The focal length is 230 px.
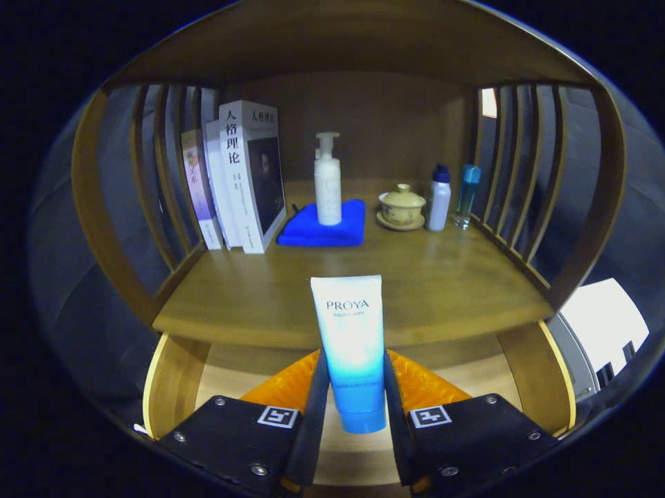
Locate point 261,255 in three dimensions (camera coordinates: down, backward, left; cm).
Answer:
(1.1, -34.0, 11.0)

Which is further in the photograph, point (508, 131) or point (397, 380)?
point (508, 131)

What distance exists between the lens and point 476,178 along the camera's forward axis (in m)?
0.33

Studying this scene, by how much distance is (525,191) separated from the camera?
0.24 m

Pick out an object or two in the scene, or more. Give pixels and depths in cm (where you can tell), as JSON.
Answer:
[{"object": "white pump bottle", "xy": [327, 180], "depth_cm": 34.1}, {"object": "open drawer", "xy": [172, 387]}, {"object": "blue-and-white tube", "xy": [352, 349], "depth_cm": 11.8}, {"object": "lidded cup", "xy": [402, 206], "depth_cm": 34.7}, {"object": "folded blue cloth", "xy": [321, 232], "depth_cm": 35.2}]

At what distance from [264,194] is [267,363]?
0.30m

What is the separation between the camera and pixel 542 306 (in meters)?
0.19

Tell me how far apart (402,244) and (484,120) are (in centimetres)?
34.1

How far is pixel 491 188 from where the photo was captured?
32.3 centimetres

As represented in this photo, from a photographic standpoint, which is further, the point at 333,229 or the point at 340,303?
the point at 333,229

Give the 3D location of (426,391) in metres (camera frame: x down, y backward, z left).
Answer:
(0.077, -0.079, -0.042)

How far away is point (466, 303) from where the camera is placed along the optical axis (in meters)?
0.23

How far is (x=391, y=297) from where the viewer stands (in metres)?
0.25

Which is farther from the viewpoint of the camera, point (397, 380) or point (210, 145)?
point (210, 145)

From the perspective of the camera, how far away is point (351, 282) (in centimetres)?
12.2

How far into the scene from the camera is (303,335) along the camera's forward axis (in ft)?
0.69

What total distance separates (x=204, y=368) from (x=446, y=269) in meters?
0.41

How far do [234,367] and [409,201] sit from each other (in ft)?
1.36
